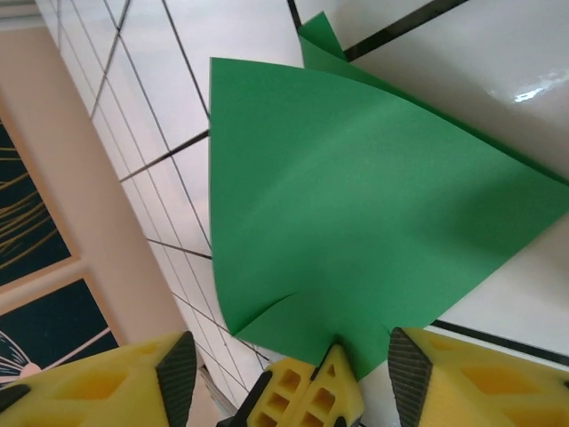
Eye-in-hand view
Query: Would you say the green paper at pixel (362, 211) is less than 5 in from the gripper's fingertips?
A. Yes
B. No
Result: A
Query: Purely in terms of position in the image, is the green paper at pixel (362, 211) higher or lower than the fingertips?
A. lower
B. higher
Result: B
